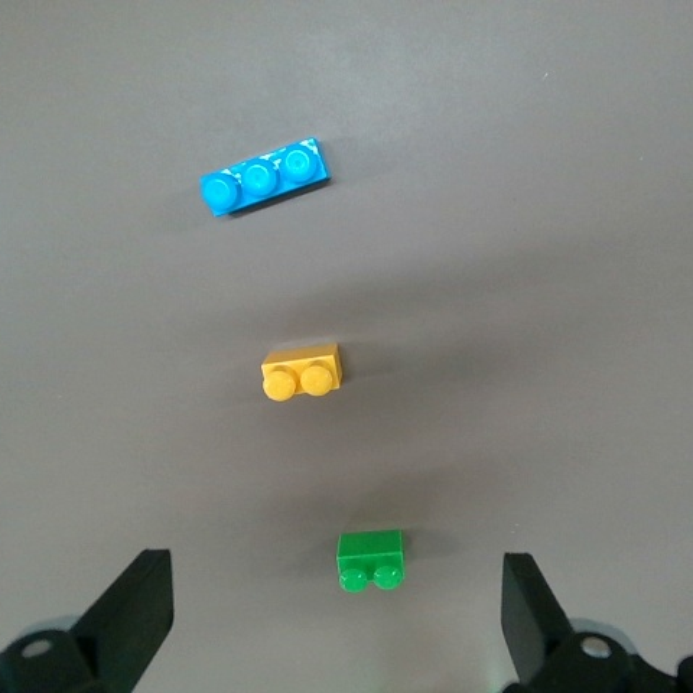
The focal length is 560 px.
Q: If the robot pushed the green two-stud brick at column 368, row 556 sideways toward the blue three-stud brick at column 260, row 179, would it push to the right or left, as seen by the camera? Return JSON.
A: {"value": "left"}
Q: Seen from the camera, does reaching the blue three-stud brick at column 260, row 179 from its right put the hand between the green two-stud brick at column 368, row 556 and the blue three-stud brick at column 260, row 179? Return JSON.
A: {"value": "yes"}
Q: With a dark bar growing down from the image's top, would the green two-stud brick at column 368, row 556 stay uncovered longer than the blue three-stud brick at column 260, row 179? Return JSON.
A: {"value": "yes"}
